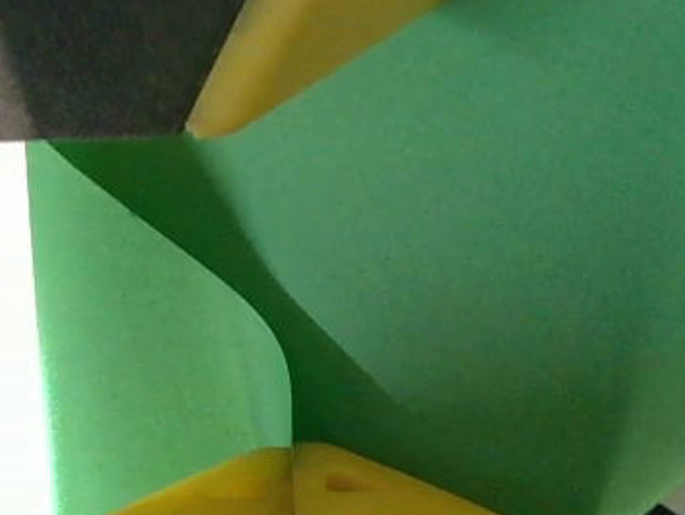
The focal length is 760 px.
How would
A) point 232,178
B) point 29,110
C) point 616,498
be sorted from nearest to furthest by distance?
point 29,110 → point 616,498 → point 232,178

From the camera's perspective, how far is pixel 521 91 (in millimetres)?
84

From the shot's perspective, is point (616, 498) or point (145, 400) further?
point (145, 400)

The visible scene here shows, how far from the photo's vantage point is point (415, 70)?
9.0cm

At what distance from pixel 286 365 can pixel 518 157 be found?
0.04m

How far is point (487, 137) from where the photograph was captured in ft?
0.28

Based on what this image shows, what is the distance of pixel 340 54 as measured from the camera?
0.07m

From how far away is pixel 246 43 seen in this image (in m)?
0.06

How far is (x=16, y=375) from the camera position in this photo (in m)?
0.13

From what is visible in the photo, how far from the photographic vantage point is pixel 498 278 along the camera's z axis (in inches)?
3.39

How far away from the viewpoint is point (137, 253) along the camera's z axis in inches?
4.34

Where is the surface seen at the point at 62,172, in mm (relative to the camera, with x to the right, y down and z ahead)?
(-45, -14, 120)

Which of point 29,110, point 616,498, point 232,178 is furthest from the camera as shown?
point 232,178

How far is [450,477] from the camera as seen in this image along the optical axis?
3.56 inches

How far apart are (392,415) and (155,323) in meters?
0.04

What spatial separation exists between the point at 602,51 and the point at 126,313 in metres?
0.07

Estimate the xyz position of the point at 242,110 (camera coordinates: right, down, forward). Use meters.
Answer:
(-0.009, -0.013, 0.065)

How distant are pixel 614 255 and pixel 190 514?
0.05 m

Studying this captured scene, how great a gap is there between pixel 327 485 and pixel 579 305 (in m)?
0.03

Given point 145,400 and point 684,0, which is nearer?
point 684,0

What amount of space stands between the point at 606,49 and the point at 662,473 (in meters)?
0.04

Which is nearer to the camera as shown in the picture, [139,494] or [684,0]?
[684,0]

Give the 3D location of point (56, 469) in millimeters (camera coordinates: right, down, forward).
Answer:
(-47, 35, 123)
